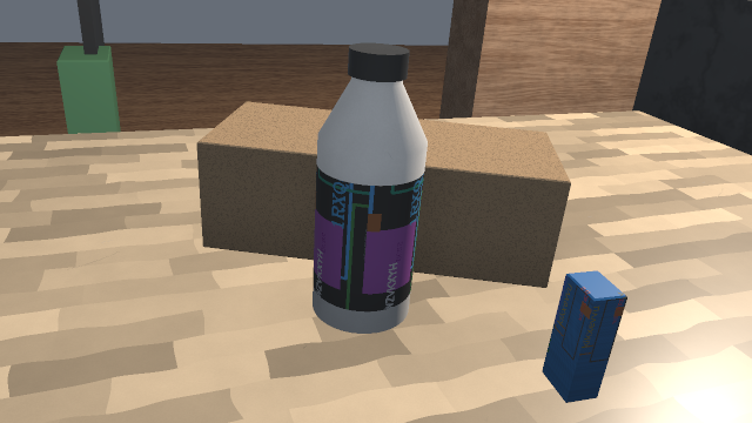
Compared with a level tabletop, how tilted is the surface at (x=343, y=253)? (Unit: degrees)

About 90 deg.

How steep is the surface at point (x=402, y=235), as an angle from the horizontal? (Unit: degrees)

About 90 deg.

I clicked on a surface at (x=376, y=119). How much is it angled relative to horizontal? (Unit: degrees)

About 62 deg.

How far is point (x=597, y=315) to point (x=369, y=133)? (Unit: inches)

About 5 in.

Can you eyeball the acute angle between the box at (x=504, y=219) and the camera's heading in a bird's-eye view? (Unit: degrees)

About 86 deg.

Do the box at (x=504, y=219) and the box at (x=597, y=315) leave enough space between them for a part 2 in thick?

Yes.

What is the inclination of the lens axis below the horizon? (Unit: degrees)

About 26 deg.

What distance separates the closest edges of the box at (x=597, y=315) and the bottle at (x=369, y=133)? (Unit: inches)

About 3 in.

